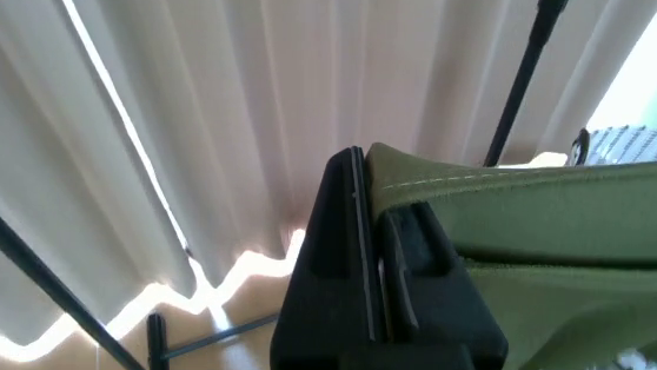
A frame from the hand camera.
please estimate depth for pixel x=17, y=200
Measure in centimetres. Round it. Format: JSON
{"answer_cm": 68}

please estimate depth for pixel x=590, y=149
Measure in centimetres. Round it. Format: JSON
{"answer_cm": 81}

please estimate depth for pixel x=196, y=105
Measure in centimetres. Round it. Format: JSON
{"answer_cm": 70}

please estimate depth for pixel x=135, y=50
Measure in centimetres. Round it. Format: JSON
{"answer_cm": 60}

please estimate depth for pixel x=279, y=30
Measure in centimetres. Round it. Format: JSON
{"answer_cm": 66}

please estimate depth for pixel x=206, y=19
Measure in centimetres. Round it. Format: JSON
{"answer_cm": 60}

